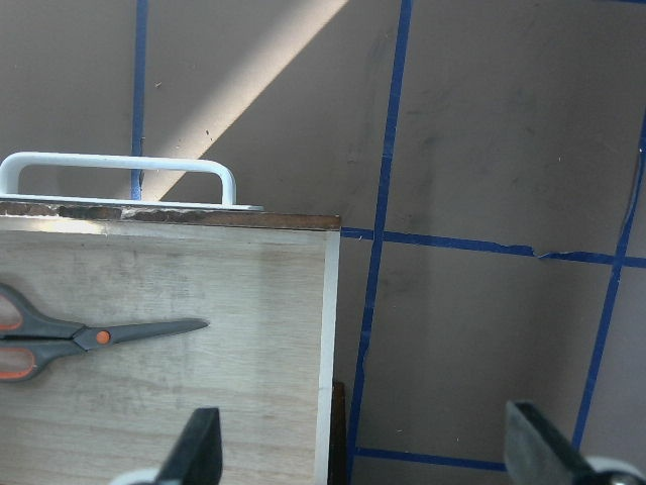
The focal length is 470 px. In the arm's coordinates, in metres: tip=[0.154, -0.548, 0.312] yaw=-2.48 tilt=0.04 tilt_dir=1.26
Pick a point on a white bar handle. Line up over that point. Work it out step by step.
White bar handle: pixel (14, 162)
Where the gripper would land: (349, 263)
Gap right in the image ≈ -0.230 m
Gap up in the image ≈ 0.100 m
Image right, in the arm's axes = (cos(yaw), sin(yaw)) = (cos(-2.48), sin(-2.48)) = (-0.789, -0.614)
Image up, in the arm's axes = (-sin(yaw), cos(yaw)) = (0.614, -0.789)
Move = gap right × image right + gap up × image up = -0.230 × (-0.789, -0.614) + 0.100 × (0.614, -0.789) = (0.243, 0.062) m
Goal = tip + move = (0.154, -0.548) + (0.243, 0.062) = (0.397, -0.486) m
Length of the move = √(0.243² + 0.062²) = 0.251 m
Lined up before the move (within 0.02 m)? 0.251 ≥ 0.02, so no
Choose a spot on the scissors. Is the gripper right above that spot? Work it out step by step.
Scissors: pixel (34, 338)
Where the gripper would land: (349, 263)
Gap right in the image ≈ -0.244 m
Gap up in the image ≈ -0.033 m
Image right, in the arm's axes = (cos(yaw), sin(yaw)) = (cos(-2.48), sin(-2.48)) = (-0.789, -0.614)
Image up, in the arm's axes = (-sin(yaw), cos(yaw)) = (0.614, -0.789)
Move = gap right × image right + gap up × image up = -0.244 × (-0.789, -0.614) + (-0.033) × (0.614, -0.789) = (0.172, 0.176) m
Goal = tip + move = (0.154, -0.548) + (0.172, 0.176) = (0.326, -0.372) m
Length of the move = √(0.172² + 0.176²) = 0.246 m
Lined up (within 0.02 m)? 0.246 ≥ 0.02, so no
